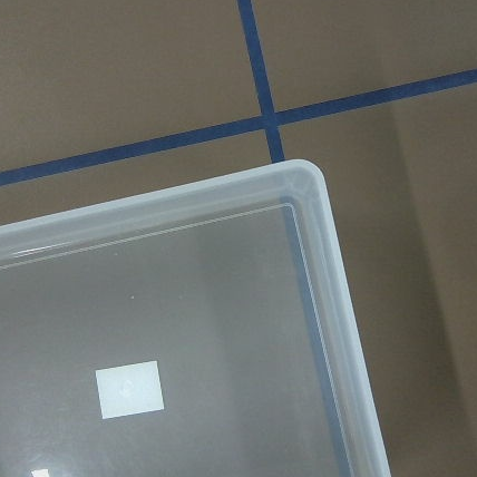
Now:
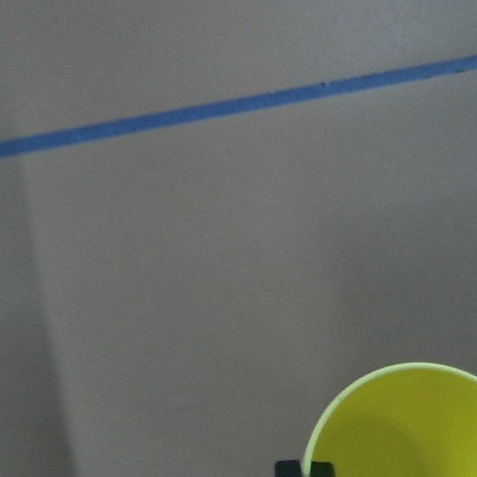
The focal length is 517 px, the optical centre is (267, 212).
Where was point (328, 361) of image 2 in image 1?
out of view
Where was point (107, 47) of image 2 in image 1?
[449, 3]
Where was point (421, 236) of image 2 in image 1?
out of view
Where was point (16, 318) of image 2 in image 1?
[400, 222]
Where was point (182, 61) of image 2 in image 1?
out of view
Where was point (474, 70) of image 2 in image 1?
out of view
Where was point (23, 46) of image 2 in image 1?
[382, 3]
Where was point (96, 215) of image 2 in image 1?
[449, 149]
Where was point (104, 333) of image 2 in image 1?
[460, 235]
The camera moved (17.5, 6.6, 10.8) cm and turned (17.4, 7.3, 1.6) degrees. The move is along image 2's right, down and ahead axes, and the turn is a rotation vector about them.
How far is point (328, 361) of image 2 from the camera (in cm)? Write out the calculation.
In image 1: out of view, so can't triangulate
Estimated depth: about 26.4 cm
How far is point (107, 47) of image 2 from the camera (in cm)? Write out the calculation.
In image 1: (449, 3)
Lens distortion: small
Corrected for the turn = (449, 3) rotated by (-17.4, -7.3, -1.6) degrees = (364, 171)
Parallax in x = 364 - 107 = 257 px
Pixels from centre = 364 - 267 = 97 px
Depth = (focal length * move right - pixels from centre * move ahead) / parallax = (517 * 17.5 - 97 * 10.8) / 257 = (9047.5 - 1047.6) / 257 = 7999.9 / 257 = 31.1 cm
